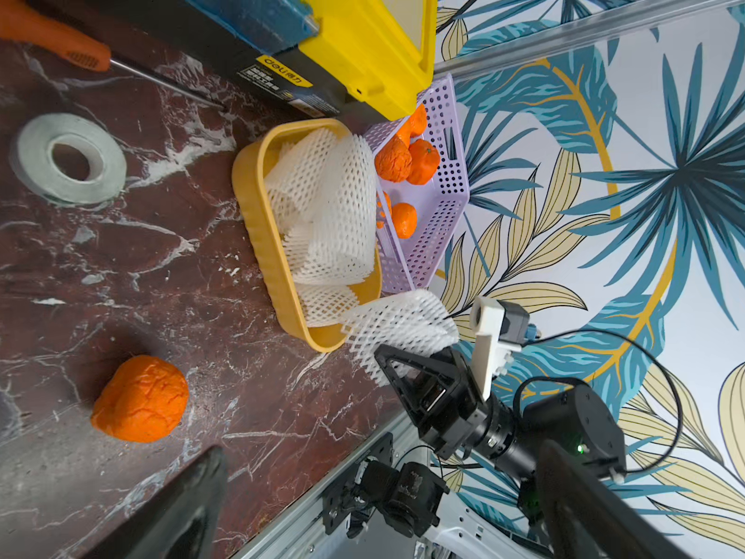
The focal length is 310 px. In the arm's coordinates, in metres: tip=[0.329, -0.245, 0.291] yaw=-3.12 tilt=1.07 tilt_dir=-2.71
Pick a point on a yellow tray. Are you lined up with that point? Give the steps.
Yellow tray: pixel (255, 213)
Going straight down, the gripper lands at: (67, 330)
Error right in the picture ≈ 0.134 m
Error up in the picture ≈ 0.087 m
Picture right, in the arm's axes = (cos(yaw), sin(yaw)) = (cos(-3.12), sin(-3.12)) = (-1.000, -0.022)
Picture up, in the arm's axes = (-sin(yaw), cos(yaw)) = (0.022, -1.000)
Move = error right × picture right + error up × picture up = 0.134 × (-1.000, -0.022) + 0.087 × (0.022, -1.000) = (-0.132, -0.090) m
New position = tip + move = (0.329, -0.245) + (-0.132, -0.090) = (0.197, -0.335) m
Length of the move = √((-0.132)² + (-0.090)²) = 0.160 m
Lined up (within 0.02 m)? 0.160 ≥ 0.02, so no
